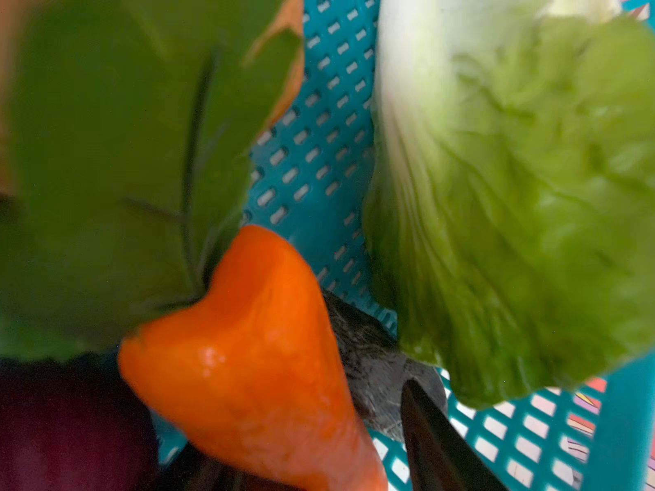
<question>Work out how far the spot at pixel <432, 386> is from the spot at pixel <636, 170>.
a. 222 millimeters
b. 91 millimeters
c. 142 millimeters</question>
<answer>b.</answer>
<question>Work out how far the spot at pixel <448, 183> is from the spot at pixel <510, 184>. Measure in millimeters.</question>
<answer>16 millimeters</answer>
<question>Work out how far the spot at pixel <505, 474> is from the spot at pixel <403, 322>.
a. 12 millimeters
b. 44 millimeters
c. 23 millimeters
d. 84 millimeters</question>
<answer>d.</answer>
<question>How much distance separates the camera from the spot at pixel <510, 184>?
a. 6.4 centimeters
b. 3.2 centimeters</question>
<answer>a.</answer>
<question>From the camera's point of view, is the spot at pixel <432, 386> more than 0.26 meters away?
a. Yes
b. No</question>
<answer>b.</answer>
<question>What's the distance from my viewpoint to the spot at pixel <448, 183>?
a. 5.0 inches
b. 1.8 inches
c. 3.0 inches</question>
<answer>c.</answer>
